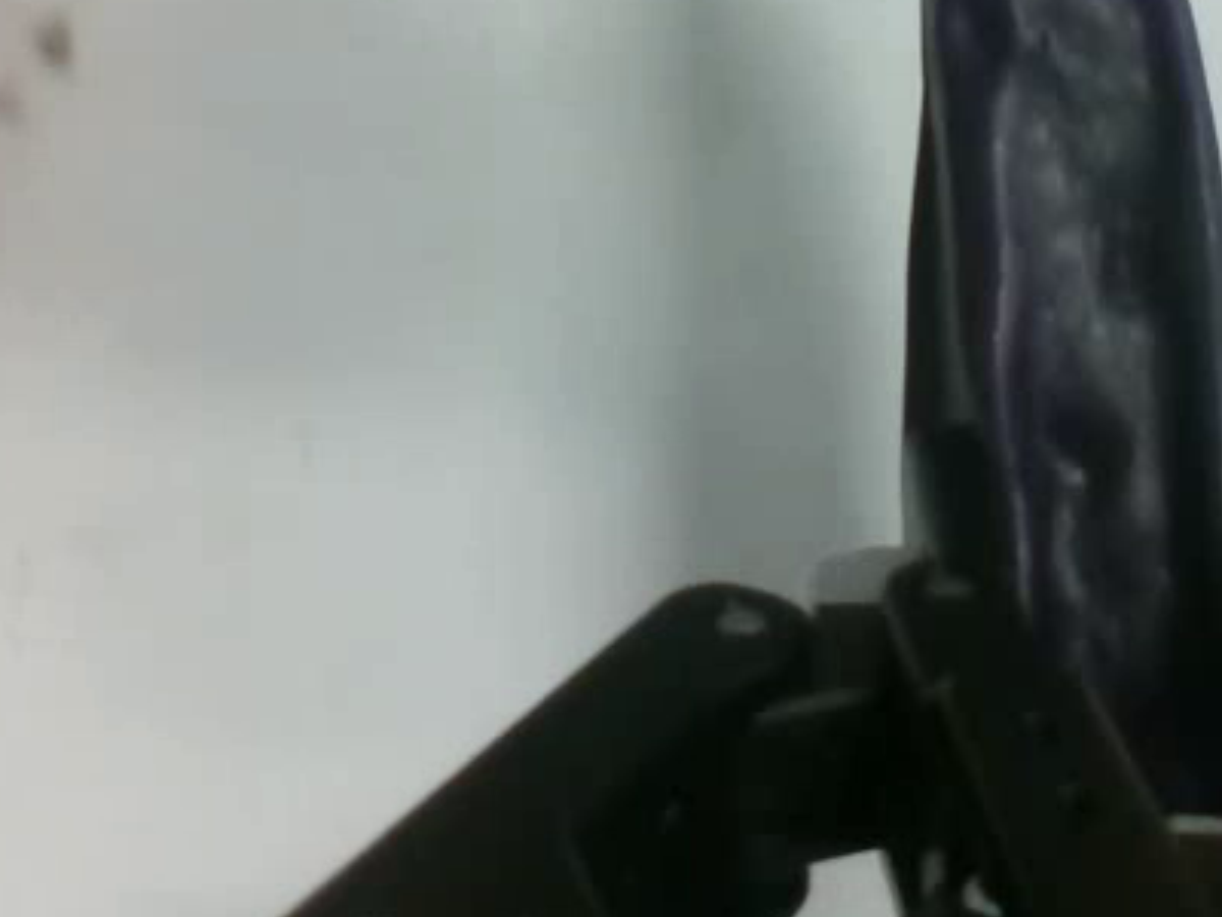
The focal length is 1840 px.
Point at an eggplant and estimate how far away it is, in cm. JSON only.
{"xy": [1070, 365], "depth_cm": 16.3}
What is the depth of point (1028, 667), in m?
0.118
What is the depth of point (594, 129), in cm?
28.9
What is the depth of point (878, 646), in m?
0.137
